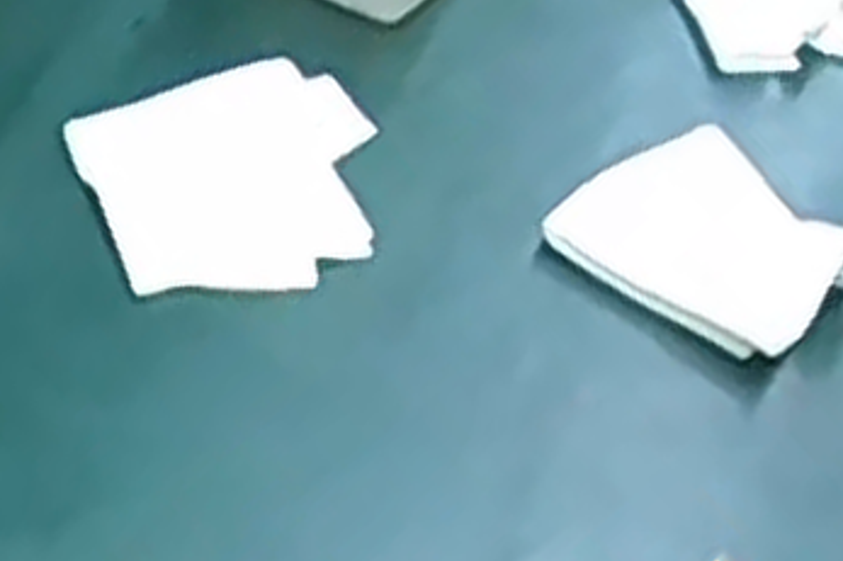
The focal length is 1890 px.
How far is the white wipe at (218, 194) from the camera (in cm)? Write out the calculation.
Edges: (63, 132), (376, 132)
Real span ≈ 6.8 cm
Span in pixels = 376 − 63 = 313 px
Distance = focal length × real span / span in pixels = 1890 × 6.8 / 313 = 41.1 cm
